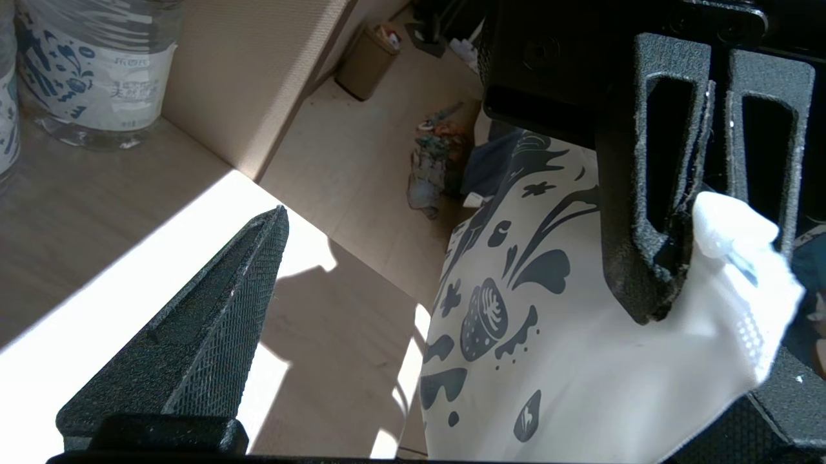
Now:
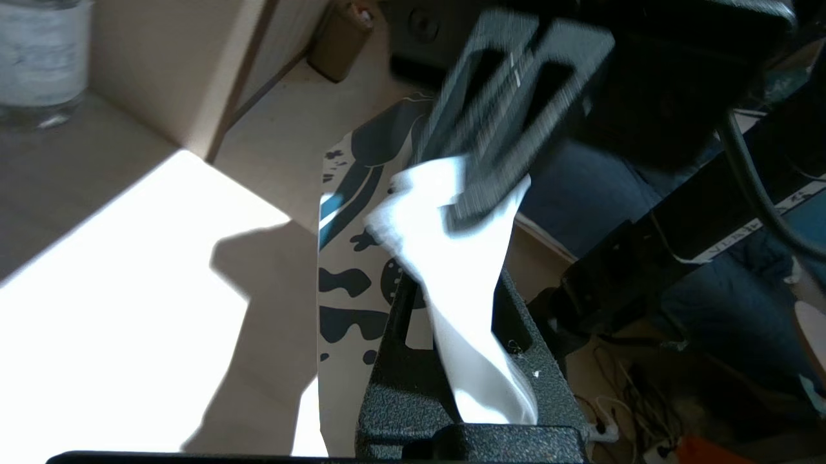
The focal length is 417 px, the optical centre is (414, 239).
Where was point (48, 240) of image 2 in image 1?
[123, 248]
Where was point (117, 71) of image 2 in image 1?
[185, 100]
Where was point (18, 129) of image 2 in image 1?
[102, 150]
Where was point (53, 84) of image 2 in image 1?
[137, 112]
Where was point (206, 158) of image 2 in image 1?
[255, 177]
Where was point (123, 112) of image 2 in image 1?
[186, 135]
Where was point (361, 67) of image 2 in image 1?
[386, 87]
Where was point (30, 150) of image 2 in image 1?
[110, 168]
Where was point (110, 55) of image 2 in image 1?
[182, 86]
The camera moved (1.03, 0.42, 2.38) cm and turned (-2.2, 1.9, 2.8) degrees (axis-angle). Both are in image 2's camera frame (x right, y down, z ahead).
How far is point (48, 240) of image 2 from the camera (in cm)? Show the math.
Same point in image 1: (123, 248)
Lens distortion: small
Corrected for the turn = (123, 248) rotated by (2.2, -1.9, -2.8) degrees = (103, 247)
Parallax in x = 103 - 48 = 55 px
Pixels from centre = 103 - 414 = -311 px
Depth = (focal length * move right - pixels from centre * move ahead) / parallax = (417 * 1.03 - (-311) * 2.38) / 55 = (429.51 - (-740.18)) / 55 = 1169.69 / 55 = 21.3 cm
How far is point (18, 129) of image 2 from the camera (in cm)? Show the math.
Same point in image 1: (102, 150)
Lens distortion: small
Corrected for the turn = (102, 150) rotated by (2.2, -1.9, -2.8) degrees = (73, 147)
Parallax in x = 73 - 18 = 55 px
Pixels from centre = 73 - 414 = -341 px
Depth = (focal length * move right - pixels from centre * move ahead) / parallax = (417 * 1.03 - (-341) * 2.38) / 55 = (429.51 - (-811.58)) / 55 = 1241.09 / 55 = 22.6 cm
